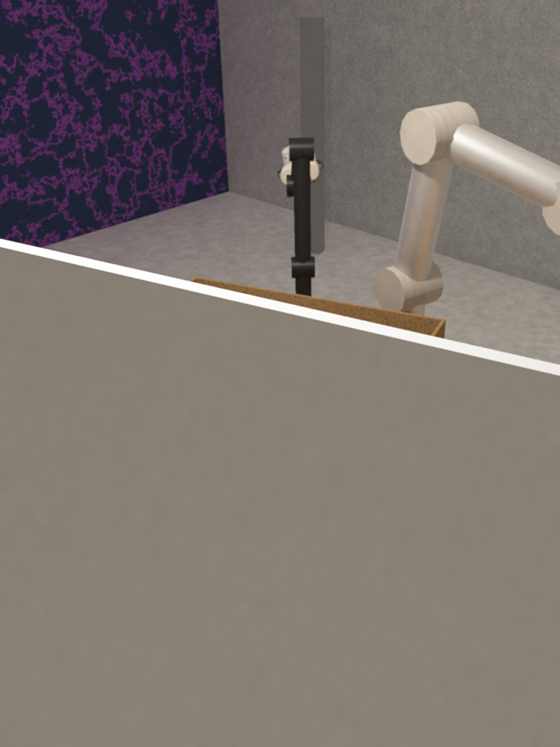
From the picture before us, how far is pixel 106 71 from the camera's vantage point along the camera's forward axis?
513.6 cm

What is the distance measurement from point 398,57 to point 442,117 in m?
3.36

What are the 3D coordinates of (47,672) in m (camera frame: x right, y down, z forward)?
(-0.444, 0.572, 1.560)

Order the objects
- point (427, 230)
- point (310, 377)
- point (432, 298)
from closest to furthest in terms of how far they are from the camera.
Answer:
point (310, 377), point (427, 230), point (432, 298)

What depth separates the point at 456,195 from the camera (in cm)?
470.5

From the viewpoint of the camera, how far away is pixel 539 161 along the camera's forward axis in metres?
1.55

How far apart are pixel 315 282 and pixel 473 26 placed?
156.5 centimetres

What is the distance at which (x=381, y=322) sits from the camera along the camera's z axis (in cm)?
174.2

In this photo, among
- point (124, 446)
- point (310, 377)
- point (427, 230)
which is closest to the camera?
point (310, 377)

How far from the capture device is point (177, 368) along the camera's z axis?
1.00 m

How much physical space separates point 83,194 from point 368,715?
4726mm

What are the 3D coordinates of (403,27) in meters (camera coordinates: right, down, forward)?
(0.689, -1.928, 4.553)

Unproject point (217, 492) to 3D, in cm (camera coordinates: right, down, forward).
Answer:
(-8.1, 15.5, 106.5)

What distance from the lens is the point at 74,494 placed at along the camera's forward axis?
124.1 centimetres

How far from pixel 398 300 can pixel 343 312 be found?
131 millimetres

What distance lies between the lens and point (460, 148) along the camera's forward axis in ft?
5.20

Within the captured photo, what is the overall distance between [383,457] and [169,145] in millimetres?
5126

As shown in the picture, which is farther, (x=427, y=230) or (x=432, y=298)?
(x=432, y=298)

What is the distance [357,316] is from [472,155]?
40.5 centimetres

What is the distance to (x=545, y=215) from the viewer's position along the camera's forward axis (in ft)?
5.18

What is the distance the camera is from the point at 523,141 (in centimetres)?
427.4

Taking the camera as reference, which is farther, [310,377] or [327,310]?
[327,310]

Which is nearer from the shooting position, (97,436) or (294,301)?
(97,436)
